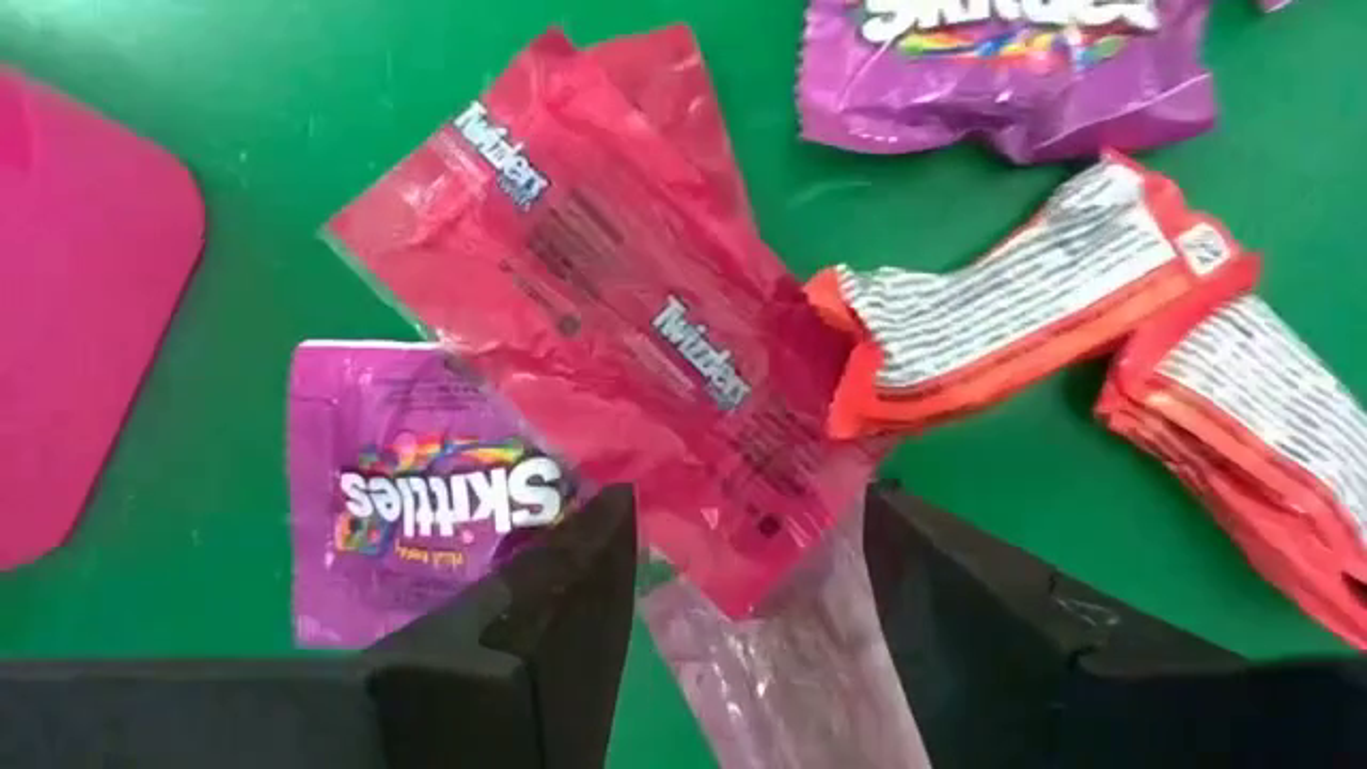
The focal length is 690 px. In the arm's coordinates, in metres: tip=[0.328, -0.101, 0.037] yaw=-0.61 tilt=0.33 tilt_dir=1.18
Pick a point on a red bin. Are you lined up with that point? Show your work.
Red bin: pixel (77, 366)
Where the gripper would land: (751, 482)
Error right in the image: about -0.147 m
Error up in the image: about 0.025 m
Image right, in the arm's axes = (cos(yaw), sin(yaw)) = (cos(-0.61), sin(-0.61)) = (0.820, -0.573)
Image up, in the arm's axes = (-sin(yaw), cos(yaw)) = (0.573, 0.820)
Move = error right * image right + error up * image up = -0.147 * (0.820, -0.573) + 0.025 * (0.573, 0.820) = (-0.106, 0.105) m
Target = tip + move = (0.328, -0.101) + (-0.106, 0.105) = (0.222, 0.004) m
Length of the move = sqrt((-0.106)^2 + 0.105^2) = 0.149 m
Lined up (within 0.02 m)? 0.149 >= 0.02, so no
